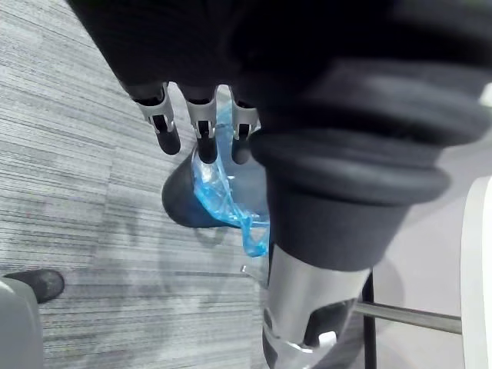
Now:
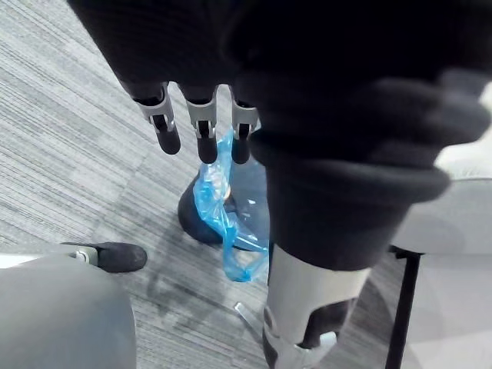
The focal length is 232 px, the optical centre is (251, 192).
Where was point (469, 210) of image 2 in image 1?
hidden
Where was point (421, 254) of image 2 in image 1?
hidden
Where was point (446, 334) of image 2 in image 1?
[400, 231]
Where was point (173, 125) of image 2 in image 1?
on the gripper
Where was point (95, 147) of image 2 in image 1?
[52, 173]
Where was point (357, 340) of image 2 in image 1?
hidden
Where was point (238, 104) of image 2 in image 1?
on the gripper
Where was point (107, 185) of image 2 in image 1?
[83, 207]
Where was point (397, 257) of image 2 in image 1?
hidden
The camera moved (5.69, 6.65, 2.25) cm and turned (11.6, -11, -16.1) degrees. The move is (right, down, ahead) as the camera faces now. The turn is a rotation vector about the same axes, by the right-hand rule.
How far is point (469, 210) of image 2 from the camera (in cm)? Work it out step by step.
Match in image 1: hidden, so can't triangulate
Estimated depth ≈ 44.8 cm
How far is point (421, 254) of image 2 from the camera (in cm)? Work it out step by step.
Match in image 1: hidden, so can't triangulate
Estimated depth ≈ 95.7 cm
